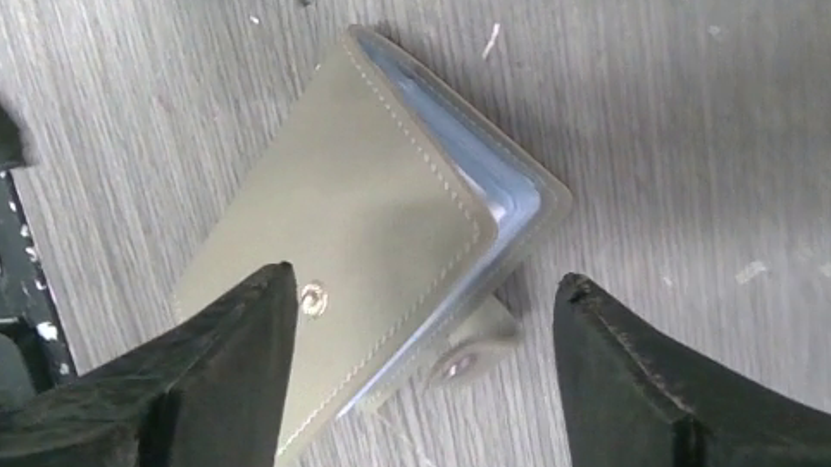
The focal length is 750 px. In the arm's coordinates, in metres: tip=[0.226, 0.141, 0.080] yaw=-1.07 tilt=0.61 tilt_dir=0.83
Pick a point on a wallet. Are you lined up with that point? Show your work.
Wallet: pixel (361, 216)
Going straight down, the gripper lands at: (439, 258)
Offset right in the picture ≈ -0.022 m
Offset up in the picture ≈ 0.003 m
Picture right, in the arm's axes = (cos(yaw), sin(yaw)) = (cos(-1.07), sin(-1.07)) = (0.480, -0.877)
Picture up, in the arm's axes = (-sin(yaw), cos(yaw)) = (0.877, 0.480)
Move = offset right × picture right + offset up × picture up = -0.022 × (0.480, -0.877) + 0.003 × (0.877, 0.480) = (-0.008, 0.021) m
Goal = tip + move = (0.226, 0.141) + (-0.008, 0.021) = (0.218, 0.162) m
Distance to move = √((-0.008)² + 0.021²) = 0.022 m
Lined up (within 0.02 m)? 0.022 ≥ 0.02, so no
